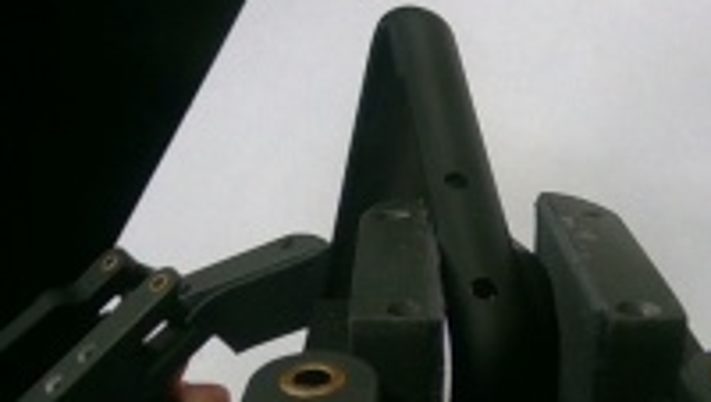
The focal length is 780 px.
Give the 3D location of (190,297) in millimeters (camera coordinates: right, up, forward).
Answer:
(-37, -22, 178)

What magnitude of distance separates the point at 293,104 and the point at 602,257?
347 mm

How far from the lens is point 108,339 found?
0.573 ft

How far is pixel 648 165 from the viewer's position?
24.0 cm

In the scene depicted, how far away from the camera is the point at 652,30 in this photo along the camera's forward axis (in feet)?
0.864

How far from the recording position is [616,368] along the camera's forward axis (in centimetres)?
7.4

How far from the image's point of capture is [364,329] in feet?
0.255

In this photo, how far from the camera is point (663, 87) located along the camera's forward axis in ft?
0.818

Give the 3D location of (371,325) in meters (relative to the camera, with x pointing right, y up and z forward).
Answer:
(0.002, -0.013, 0.078)

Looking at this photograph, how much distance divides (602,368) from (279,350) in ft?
0.894

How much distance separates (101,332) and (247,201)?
0.240 m

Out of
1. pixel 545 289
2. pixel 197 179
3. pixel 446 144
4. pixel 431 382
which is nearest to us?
pixel 431 382

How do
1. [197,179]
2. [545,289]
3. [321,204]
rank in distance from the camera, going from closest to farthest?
[545,289] < [321,204] < [197,179]

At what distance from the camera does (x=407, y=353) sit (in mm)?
76

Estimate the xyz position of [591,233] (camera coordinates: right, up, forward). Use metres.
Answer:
(0.030, -0.004, 0.095)

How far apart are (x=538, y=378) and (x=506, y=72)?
23.3cm

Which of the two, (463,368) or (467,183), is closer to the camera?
(463,368)

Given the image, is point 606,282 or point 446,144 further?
point 446,144

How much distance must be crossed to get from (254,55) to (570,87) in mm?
250

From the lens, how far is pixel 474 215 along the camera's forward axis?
0.349 feet

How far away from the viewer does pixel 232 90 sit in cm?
48.4

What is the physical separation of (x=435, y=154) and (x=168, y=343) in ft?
0.295
